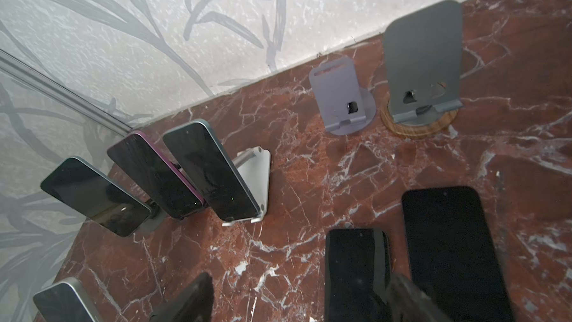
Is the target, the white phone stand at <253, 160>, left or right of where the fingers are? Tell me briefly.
The white phone stand at <253, 160>? left.
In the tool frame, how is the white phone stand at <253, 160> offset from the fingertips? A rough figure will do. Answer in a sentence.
You'd move 0.07m left, 0.08m down and 0.28m forward.
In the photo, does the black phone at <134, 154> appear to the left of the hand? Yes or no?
Yes.
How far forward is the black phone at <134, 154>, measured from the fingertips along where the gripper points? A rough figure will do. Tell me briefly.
The black phone at <134, 154>: 0.23m.
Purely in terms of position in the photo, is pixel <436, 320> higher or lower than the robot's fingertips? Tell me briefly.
Pixel <436, 320> is lower in the photo.
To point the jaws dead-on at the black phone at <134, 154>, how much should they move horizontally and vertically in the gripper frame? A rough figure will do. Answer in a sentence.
You'd move 0.24m left and 0.05m down.
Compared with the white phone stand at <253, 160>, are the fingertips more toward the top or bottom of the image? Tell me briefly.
The fingertips are nearer the bottom of the image than the white phone stand at <253, 160>.
